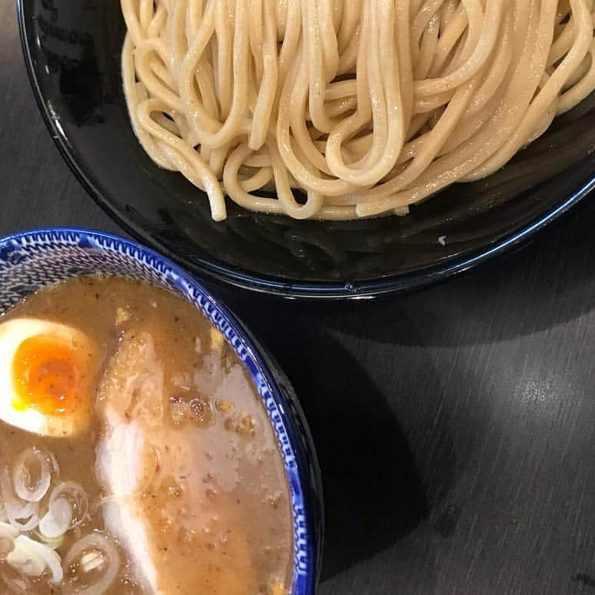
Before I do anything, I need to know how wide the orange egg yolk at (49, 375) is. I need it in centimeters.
Around 3.0 cm, I'd say.

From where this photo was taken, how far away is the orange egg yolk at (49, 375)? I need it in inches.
Depth: 16.6 in.

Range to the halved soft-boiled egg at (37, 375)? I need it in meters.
It's about 0.421 m away.

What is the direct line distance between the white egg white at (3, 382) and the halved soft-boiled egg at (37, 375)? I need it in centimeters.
Approximately 1.4 cm.

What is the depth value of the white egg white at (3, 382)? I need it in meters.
Approximately 0.423 m.

